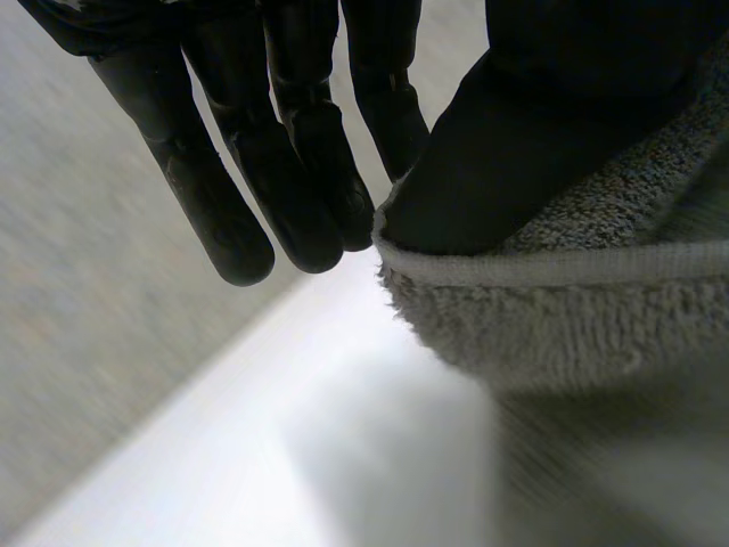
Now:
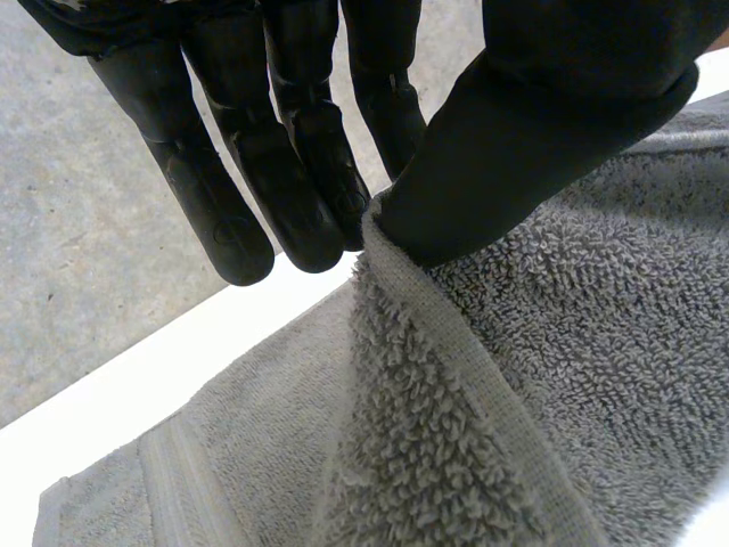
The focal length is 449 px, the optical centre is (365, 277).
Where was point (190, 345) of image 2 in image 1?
[301, 328]
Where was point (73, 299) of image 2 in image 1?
[173, 298]
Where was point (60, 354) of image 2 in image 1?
[171, 358]
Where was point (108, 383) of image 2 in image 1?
[224, 380]
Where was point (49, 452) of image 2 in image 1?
[182, 457]
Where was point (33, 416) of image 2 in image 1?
[157, 423]
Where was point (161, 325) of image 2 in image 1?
[263, 314]
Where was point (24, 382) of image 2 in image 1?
[142, 390]
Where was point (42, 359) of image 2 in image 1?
[155, 364]
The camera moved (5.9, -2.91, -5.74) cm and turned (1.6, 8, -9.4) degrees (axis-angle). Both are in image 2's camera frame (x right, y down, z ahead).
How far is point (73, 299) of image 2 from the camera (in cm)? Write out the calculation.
Same point in image 1: (173, 298)
Lens distortion: small
Corrected for the turn = (173, 298) rotated by (-1.6, -8, 9.4) degrees = (92, 273)
Parallax in y = 273 - 299 = -26 px
Pixels from centre = 273 - 277 = -4 px
Depth = (focal length · move down - pixels from centre · move ahead) / parallax = (449 · (-2.91) - (-4) · (-5.74)) / (-26) = (-1306.59 - 22.96) / (-26) = -1329.55 / (-26) = 51.1 cm
